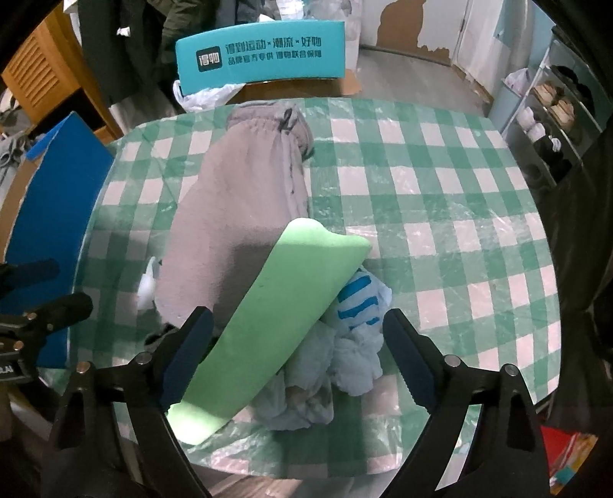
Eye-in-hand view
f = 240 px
Give me the depth of point [395, 280]. (Unit: cm) Format: JSON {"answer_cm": 19.8}
Hey, which is nearer the camera, point [240, 123] or point [333, 113]? Format: JSON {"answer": "point [240, 123]"}
For this image, determine the depth of point [272, 323]. (Unit: cm) Format: JSON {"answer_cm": 12.6}
